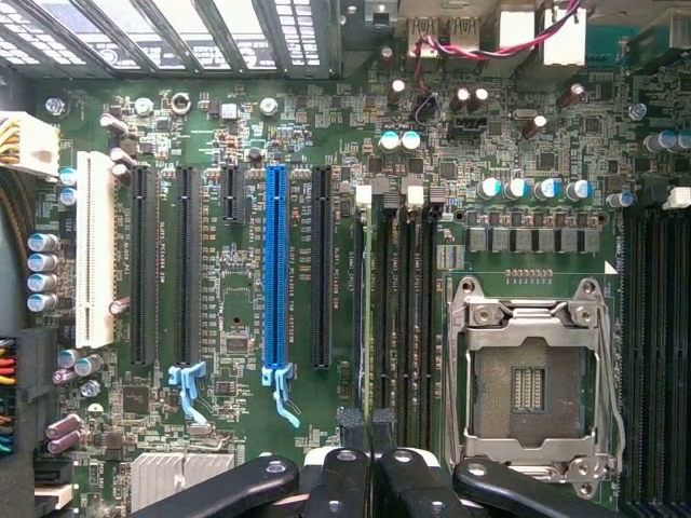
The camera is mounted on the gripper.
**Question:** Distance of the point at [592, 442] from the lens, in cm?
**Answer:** 19.4cm or so.

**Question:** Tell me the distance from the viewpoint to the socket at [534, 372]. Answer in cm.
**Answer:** Approximately 19.6cm.

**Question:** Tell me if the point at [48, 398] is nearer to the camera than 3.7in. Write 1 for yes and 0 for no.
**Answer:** 0

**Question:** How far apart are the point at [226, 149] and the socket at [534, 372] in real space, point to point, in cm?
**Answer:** 17.8cm

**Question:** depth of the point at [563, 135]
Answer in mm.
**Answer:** Approximately 198mm.

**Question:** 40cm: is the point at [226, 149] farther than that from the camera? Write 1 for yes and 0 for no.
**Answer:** 0

